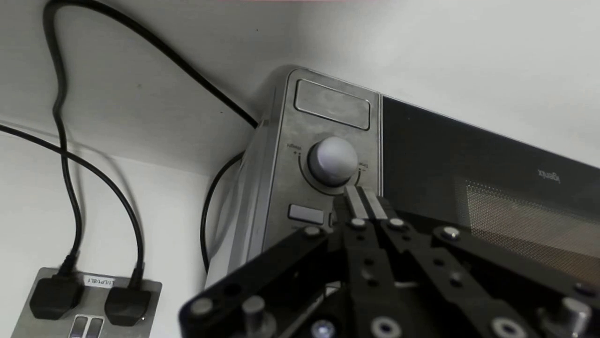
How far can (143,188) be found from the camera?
458 mm

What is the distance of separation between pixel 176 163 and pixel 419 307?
429 mm

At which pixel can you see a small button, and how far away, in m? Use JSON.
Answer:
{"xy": [306, 214], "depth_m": 0.194}

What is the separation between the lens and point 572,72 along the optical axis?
0.232 metres

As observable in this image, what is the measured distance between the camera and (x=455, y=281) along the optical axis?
0.291 ft

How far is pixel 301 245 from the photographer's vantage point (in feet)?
0.367

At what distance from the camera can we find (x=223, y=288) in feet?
0.300

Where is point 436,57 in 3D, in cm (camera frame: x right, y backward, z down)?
(10.2, -23.2, -8.0)

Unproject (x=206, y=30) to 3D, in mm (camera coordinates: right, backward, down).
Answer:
(-64, -233, -100)

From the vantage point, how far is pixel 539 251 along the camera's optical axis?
0.847ft

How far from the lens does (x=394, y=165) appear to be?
0.771 ft

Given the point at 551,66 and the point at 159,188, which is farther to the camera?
the point at 159,188

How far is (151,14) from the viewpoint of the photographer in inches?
8.89

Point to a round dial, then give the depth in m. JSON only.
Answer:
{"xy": [333, 161], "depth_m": 0.203}

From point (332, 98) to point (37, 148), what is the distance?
40.4 cm

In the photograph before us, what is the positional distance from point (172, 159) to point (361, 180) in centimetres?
31.8

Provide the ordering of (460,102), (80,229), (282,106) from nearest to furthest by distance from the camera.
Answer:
(282,106)
(460,102)
(80,229)

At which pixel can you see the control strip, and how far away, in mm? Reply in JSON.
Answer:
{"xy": [293, 180], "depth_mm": 201}

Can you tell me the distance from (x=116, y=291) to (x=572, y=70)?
0.502 metres
